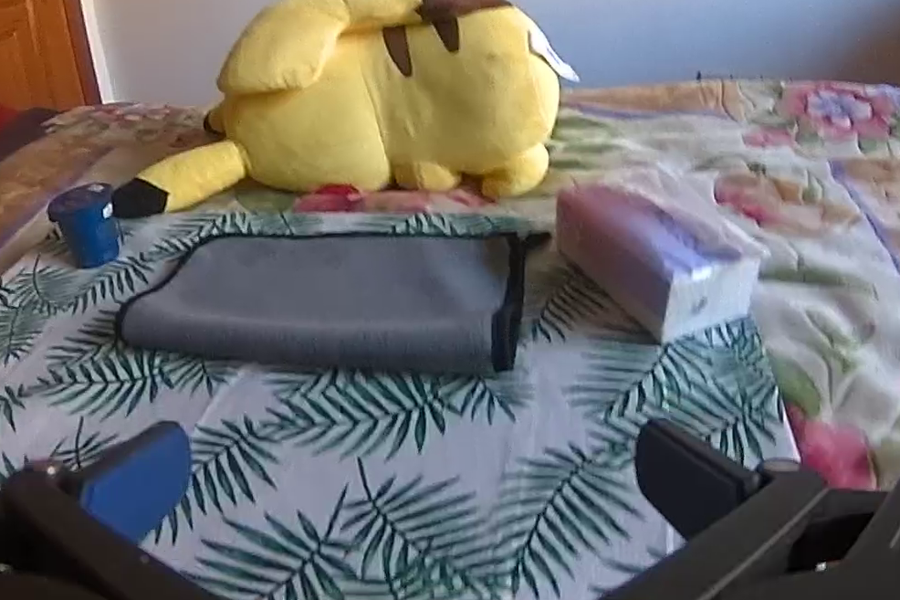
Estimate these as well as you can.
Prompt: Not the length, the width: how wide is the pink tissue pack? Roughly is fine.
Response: Around 0.10 m

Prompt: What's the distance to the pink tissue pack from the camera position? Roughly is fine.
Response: Around 0.46 m

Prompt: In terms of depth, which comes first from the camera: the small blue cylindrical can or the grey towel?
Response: The grey towel

